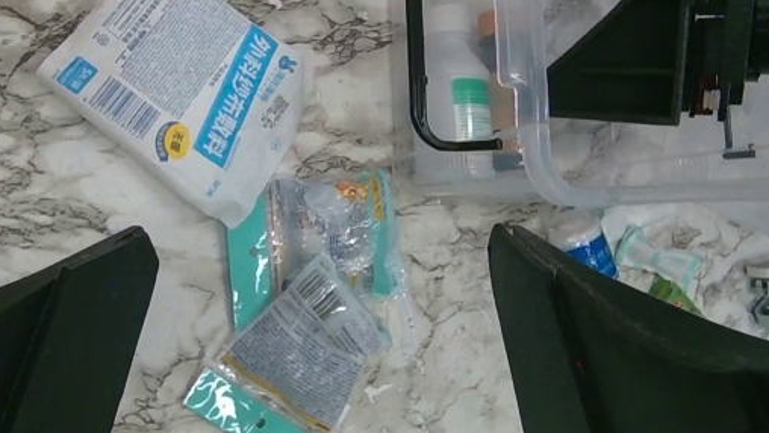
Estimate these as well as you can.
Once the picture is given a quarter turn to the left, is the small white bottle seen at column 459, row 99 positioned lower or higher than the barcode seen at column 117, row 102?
Higher.

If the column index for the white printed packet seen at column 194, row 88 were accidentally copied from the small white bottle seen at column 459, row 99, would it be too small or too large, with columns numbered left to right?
Too large.

